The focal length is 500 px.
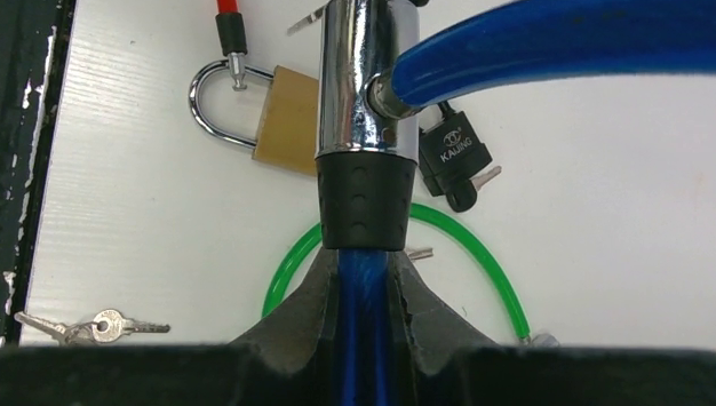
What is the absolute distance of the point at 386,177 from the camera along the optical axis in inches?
4.29

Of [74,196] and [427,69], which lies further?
[74,196]

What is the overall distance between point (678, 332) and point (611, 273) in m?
0.12

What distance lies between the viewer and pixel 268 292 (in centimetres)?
34.2

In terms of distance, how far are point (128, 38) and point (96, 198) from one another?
4.00 inches

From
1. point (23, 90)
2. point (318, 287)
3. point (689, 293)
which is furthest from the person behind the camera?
point (689, 293)

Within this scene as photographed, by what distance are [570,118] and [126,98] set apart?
376 millimetres

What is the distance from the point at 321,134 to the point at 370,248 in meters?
0.03

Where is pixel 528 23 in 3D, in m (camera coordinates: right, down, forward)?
(0.021, -0.022, 0.060)

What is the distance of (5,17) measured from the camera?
284mm

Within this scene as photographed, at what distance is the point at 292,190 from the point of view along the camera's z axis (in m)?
0.35

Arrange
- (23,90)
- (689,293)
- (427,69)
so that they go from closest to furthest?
(427,69) < (23,90) < (689,293)

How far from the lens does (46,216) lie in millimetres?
292

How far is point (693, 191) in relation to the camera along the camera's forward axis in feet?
1.75

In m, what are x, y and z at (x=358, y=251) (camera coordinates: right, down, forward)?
(0.000, 0.011, 0.113)

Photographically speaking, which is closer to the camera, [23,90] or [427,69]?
[427,69]

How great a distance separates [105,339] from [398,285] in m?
0.26

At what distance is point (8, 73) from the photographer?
285 mm

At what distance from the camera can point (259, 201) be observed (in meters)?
0.34

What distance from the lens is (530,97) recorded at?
1.448 ft

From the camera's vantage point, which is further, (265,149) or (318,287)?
(265,149)

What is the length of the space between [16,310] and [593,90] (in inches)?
19.45

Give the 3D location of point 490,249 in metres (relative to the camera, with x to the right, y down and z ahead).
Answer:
(0.113, 0.040, 0.419)
